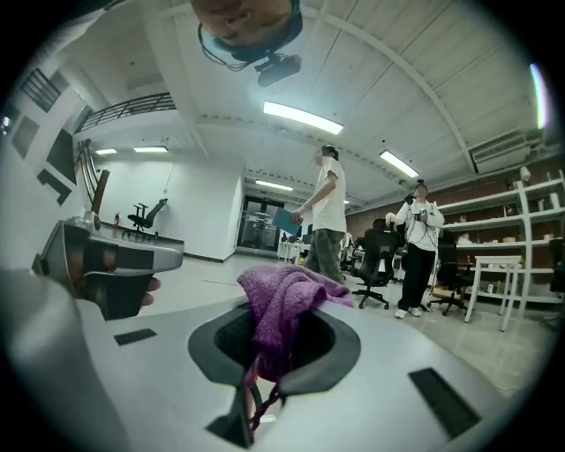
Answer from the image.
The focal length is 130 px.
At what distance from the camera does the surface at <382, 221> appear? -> 139.1cm
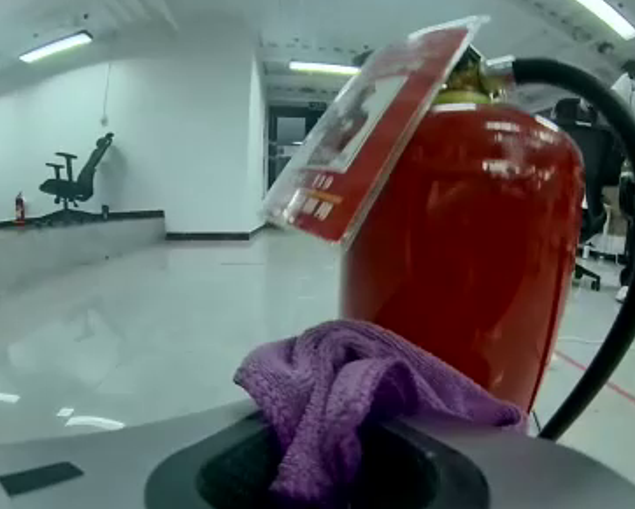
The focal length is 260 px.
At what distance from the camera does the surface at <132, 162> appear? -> 277.8cm
